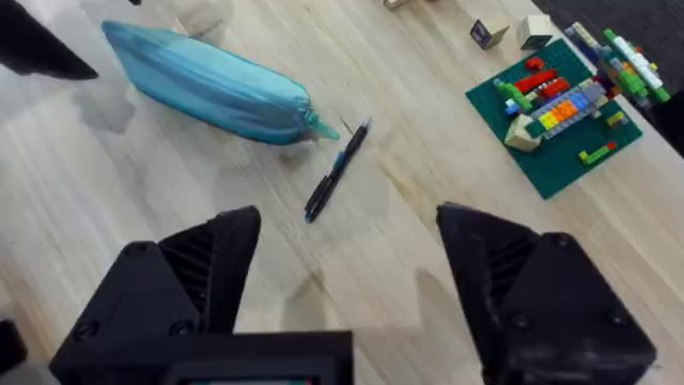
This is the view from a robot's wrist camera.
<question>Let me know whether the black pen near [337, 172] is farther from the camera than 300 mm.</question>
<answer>Yes.</answer>
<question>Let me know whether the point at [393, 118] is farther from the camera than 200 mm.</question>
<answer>Yes.</answer>
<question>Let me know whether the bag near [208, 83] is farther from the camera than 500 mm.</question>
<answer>No.</answer>
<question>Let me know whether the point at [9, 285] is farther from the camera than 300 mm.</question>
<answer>Yes.</answer>
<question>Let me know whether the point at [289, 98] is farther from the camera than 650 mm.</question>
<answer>No.</answer>
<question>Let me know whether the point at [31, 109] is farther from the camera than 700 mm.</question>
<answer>No.</answer>
